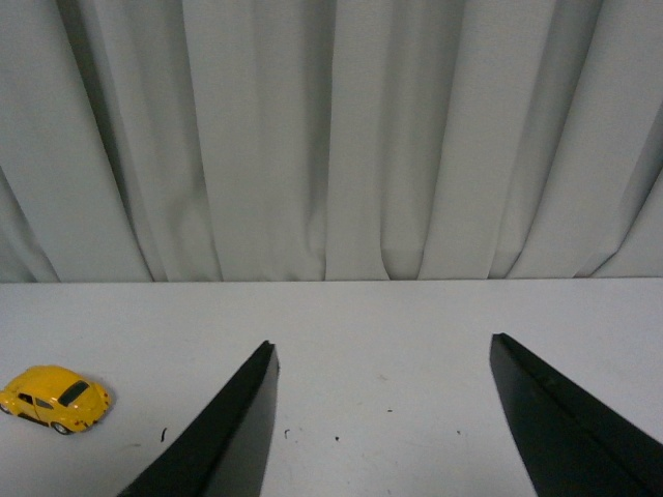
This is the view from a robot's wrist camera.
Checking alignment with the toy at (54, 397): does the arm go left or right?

left

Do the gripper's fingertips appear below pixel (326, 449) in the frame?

no

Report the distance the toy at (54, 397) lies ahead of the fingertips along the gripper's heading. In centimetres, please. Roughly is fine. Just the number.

17

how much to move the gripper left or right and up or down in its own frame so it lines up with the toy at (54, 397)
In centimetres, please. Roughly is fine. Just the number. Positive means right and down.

[-25, 22]

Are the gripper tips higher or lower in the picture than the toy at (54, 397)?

higher

